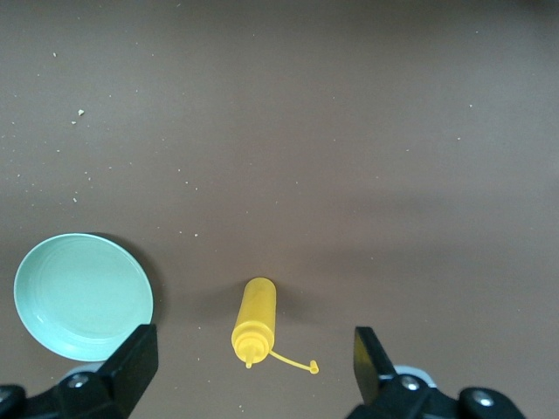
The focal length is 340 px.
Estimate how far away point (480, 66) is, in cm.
45.0
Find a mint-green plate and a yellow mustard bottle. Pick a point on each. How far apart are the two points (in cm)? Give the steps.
Mint-green plate: at (82, 291), depth ≈ 50.4 cm
Yellow mustard bottle: at (253, 333), depth ≈ 36.4 cm
Offset in the image plane ≈ 26.9 cm
Depth offset = 50.4 - 36.4 = 14.0 cm
Total distance = sqrt(offset in the image plane^2 + depth offset^2) = sqrt(26.9^2 + 14.0^2) = 30.3 cm
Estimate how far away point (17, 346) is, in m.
0.526
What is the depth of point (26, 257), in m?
0.468
